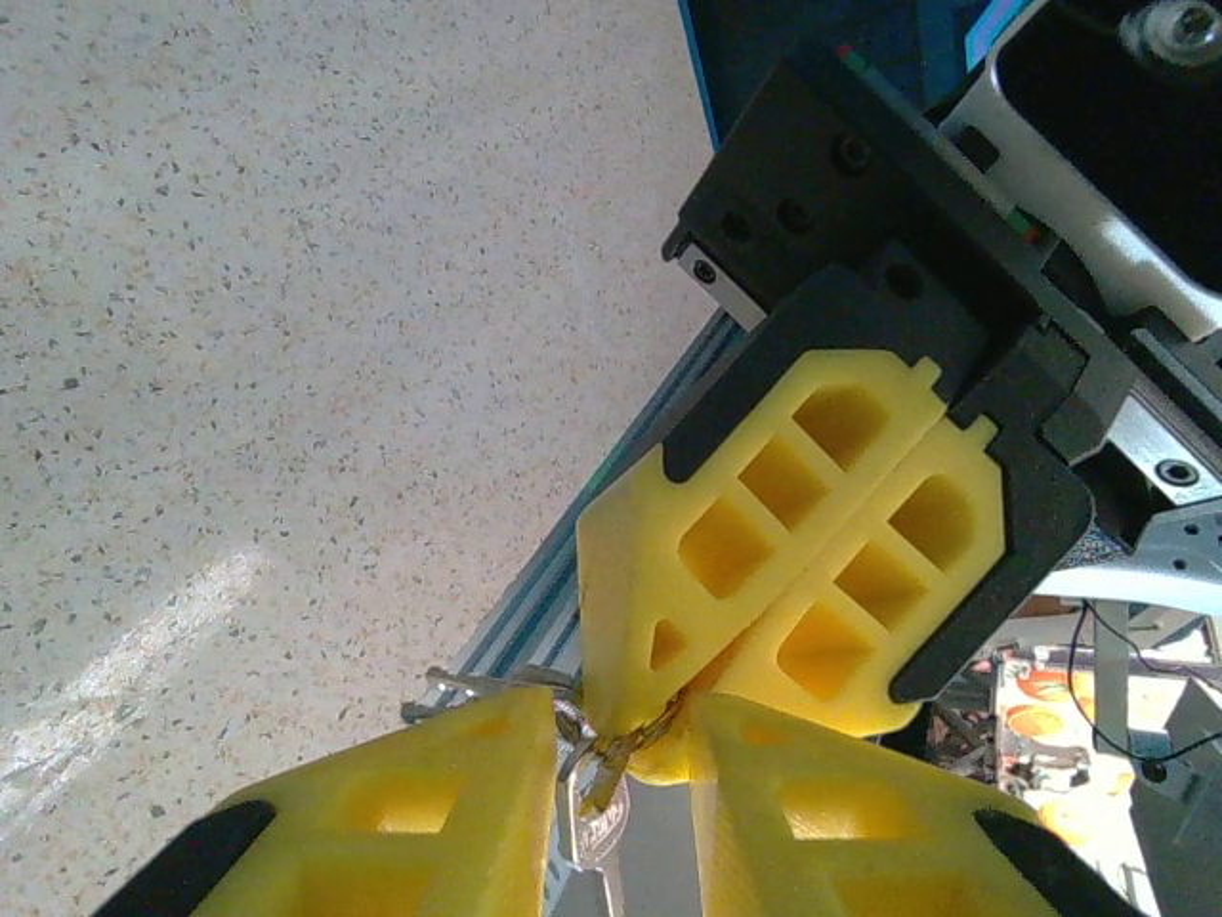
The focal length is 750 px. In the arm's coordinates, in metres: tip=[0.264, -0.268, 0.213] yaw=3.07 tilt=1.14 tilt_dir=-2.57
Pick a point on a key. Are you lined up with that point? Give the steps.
Key: pixel (631, 738)
Spot straight below the gripper: (616, 730)
Error right in the picture: about 0.005 m
Error up in the picture: about -0.002 m
Picture right, in the arm's axes = (cos(yaw), sin(yaw)) = (cos(3.07), sin(3.07)) = (-0.997, 0.072)
Picture up, in the arm's axes = (-sin(yaw), cos(yaw)) = (-0.072, -0.997)
Move = error right * picture right + error up * picture up = 0.005 * (-0.997, 0.072) + (-0.002) * (-0.072, -0.997) = (-0.005, 0.002) m
Goal = tip + move = (0.264, -0.268) + (-0.005, 0.002) = (0.259, -0.266) m
Distance to move = sqrt((-0.005)^2 + 0.002^2) = 0.005 m
Lined up (within 0.02 m)? 0.005 < 0.02, so yes
